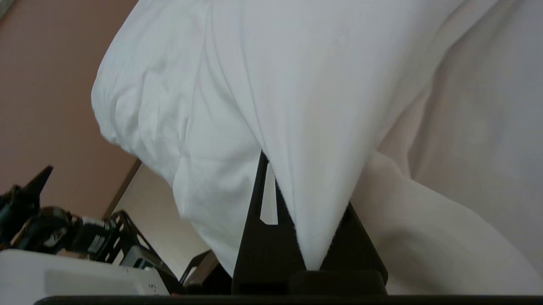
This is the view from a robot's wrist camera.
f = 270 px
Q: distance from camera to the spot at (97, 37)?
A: ~68.7 in.
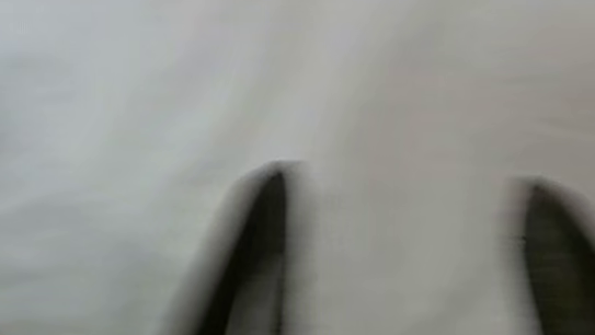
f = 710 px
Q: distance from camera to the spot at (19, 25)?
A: ~9.5 in.
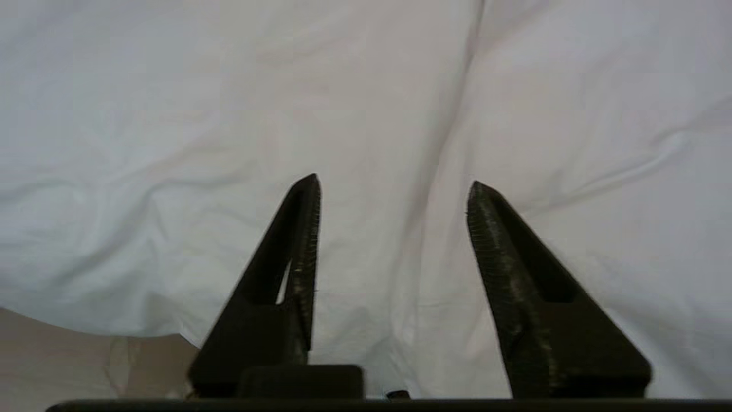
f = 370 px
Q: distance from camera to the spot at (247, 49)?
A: ~18.7 in.
